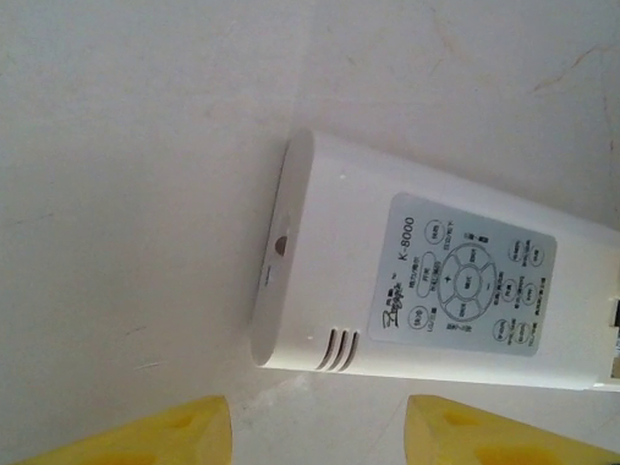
Question: I'd like to know which is nearer the camera: the remote control at (334,279) or the surface at (588,289).
Answer: The remote control at (334,279).

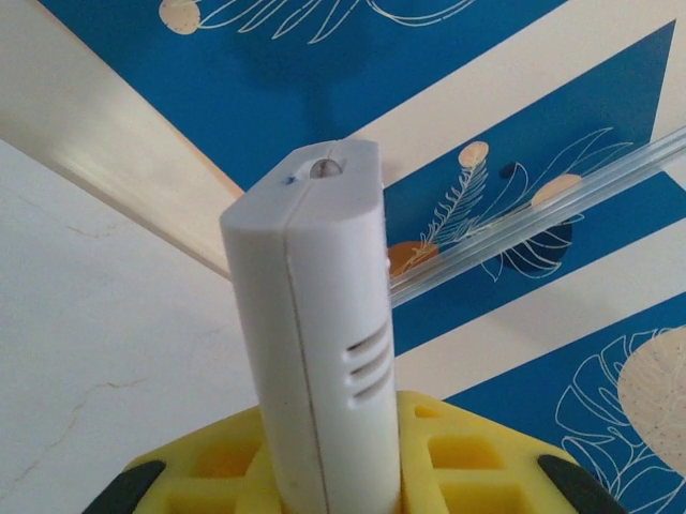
Question: I'd like to know which is nearer the camera: the surface at (80,254) or the remote at (316,321).
Answer: The remote at (316,321).

